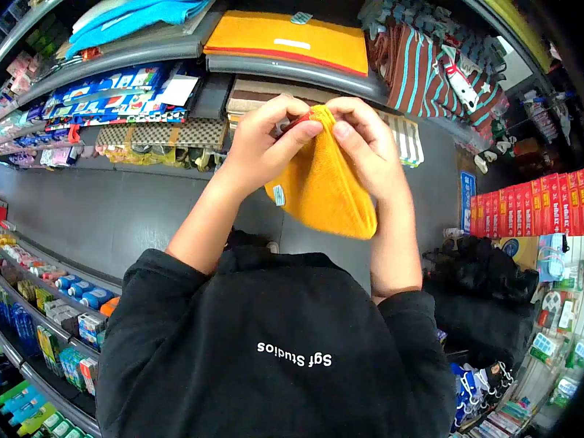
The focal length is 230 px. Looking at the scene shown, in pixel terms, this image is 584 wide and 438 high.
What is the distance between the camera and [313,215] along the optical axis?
1.010 feet

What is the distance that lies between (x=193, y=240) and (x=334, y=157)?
19.4cm

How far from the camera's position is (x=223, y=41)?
0.35 m

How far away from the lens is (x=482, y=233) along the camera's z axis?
145.7 centimetres

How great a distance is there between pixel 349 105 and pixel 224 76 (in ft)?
1.88

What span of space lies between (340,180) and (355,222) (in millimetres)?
62

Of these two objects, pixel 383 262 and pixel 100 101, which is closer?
pixel 383 262

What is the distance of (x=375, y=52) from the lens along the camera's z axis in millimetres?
378

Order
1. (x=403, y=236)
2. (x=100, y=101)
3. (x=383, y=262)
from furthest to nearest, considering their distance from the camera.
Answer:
(x=100, y=101) > (x=383, y=262) > (x=403, y=236)

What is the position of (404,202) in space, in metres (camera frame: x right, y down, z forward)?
(0.131, -0.020, 0.239)

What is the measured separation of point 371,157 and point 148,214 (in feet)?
5.73

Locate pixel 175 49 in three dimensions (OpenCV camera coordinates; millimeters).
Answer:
(-233, -359, 320)

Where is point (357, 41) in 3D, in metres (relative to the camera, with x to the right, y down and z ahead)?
(0.166, -0.419, 0.393)

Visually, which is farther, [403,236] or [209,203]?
[403,236]

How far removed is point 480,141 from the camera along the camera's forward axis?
1.67 meters

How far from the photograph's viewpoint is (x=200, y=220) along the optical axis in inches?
10.06

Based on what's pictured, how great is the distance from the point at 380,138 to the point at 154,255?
0.31m

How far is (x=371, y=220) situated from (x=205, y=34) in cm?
47.7

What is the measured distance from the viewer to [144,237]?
1.46 meters

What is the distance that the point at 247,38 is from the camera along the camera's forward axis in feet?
1.16

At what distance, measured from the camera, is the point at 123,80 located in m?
0.40

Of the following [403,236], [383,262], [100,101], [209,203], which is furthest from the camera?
[100,101]
